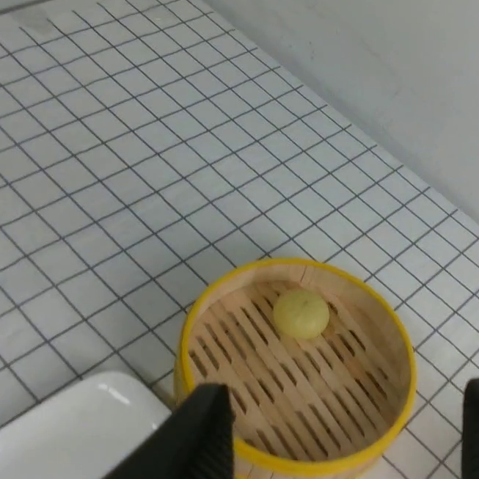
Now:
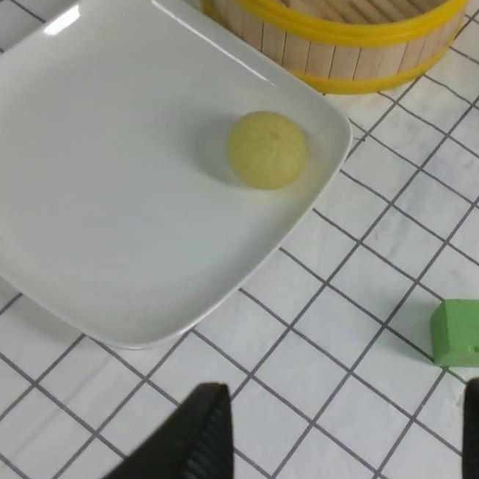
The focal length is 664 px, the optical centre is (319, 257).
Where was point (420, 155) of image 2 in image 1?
out of view
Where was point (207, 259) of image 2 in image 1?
out of view
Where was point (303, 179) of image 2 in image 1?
out of view
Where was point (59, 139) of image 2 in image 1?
out of view
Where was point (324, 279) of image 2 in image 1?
out of view
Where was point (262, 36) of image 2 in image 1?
hidden
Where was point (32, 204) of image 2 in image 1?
out of view
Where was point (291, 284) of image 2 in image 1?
out of view
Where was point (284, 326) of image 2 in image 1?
out of view
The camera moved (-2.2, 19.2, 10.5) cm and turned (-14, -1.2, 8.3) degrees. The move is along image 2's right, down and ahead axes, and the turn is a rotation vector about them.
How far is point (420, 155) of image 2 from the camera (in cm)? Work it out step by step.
Same point in image 1: out of view, so can't triangulate
Depth by eye ~ 50.0 cm
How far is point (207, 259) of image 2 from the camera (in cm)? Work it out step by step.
Same point in image 1: out of view, so can't triangulate
Depth by eye ~ 43.6 cm
